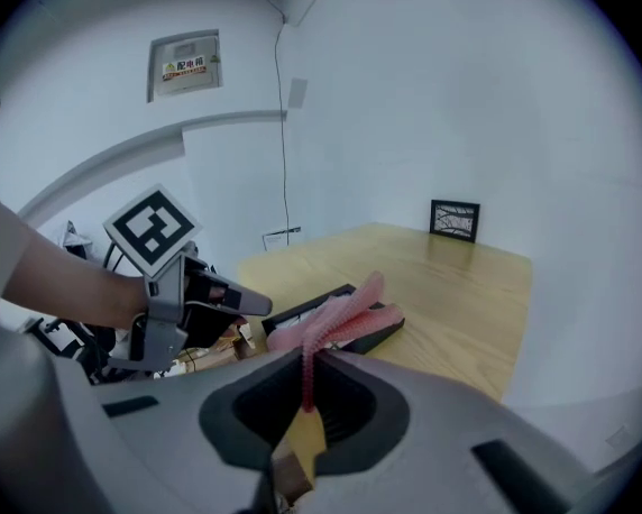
<question>whether point <397, 254> is farther from the viewer than point <161, 291></question>
<answer>Yes.</answer>
<question>For this image, determine the depth of point <394, 149>. Reply in plain English.</question>
<answer>Its depth is about 537 mm.</answer>
<question>What's the camera depth reading for point <370, 355>? Reply in plain English.</question>
<answer>Roughly 159 mm.</answer>
<question>Point <329, 179> and point <429, 370>: which one is nearer to the camera? Reply in plain English.</question>
<answer>Going with point <429, 370>.</answer>
<question>Point <299, 170> — depth? Reply in plain English.</question>
<answer>Looks like 1081 mm.</answer>
